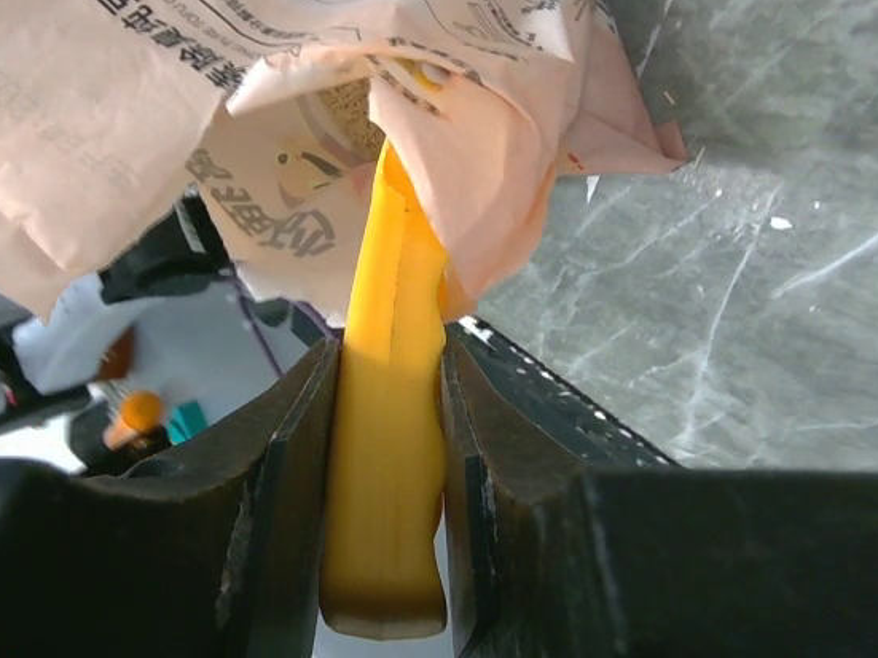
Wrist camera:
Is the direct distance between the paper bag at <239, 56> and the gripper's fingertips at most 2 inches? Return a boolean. false
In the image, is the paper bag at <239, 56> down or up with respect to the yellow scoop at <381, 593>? up
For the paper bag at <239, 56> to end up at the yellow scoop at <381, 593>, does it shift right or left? right
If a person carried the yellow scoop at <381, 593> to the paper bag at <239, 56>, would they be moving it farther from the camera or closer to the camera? farther
